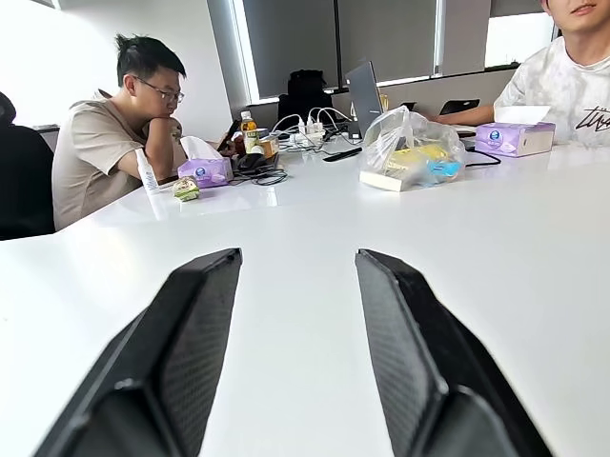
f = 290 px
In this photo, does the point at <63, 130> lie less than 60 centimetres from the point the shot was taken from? No.
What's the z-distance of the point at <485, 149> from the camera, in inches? Approximately 28.1 inches.
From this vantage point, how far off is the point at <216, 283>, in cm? Looks like 7.6 centimetres.
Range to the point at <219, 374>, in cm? About 7.8 centimetres.
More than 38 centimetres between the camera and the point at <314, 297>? No.
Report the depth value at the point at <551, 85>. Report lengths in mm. 813 millimetres from the camera.
